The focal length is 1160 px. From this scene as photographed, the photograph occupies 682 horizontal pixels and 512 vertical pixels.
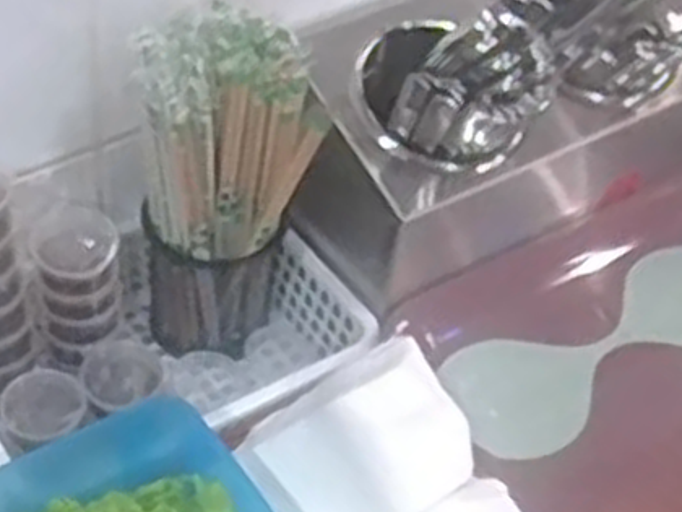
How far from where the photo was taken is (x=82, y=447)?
602 millimetres

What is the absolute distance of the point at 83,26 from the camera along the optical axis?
24.79 inches

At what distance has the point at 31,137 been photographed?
2.134 feet

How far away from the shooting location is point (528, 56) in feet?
2.10

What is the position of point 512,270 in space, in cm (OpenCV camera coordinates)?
(12.8, 1.3, 92.6)

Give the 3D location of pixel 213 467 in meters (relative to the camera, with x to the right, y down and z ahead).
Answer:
(-0.065, 0.107, 0.578)

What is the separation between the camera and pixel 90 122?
666 millimetres

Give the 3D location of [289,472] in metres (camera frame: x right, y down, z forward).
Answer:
(-0.028, 0.115, 0.611)

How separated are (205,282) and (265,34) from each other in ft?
0.52

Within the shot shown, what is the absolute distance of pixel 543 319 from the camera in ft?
3.12

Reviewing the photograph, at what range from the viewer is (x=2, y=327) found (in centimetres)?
66.3

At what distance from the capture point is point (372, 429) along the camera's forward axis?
0.60 metres

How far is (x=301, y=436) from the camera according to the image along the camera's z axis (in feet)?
1.99
